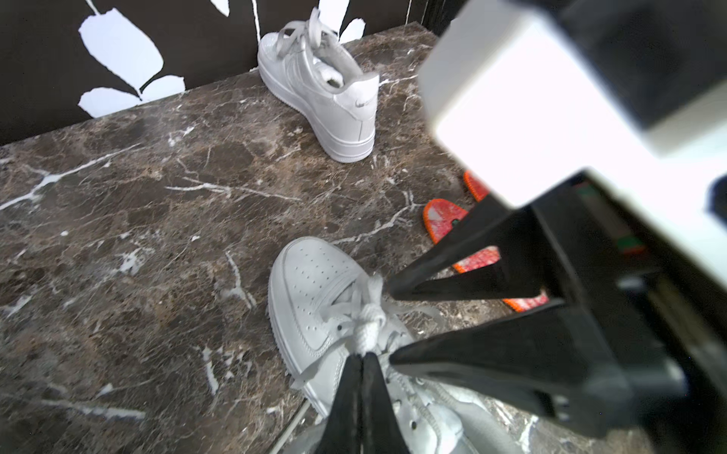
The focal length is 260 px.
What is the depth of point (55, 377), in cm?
21.8
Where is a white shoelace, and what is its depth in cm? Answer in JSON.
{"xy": [311, 25], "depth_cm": 30.3}
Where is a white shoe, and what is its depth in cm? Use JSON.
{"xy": [311, 73], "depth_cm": 32.0}
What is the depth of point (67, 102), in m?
0.349
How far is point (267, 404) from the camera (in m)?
0.226
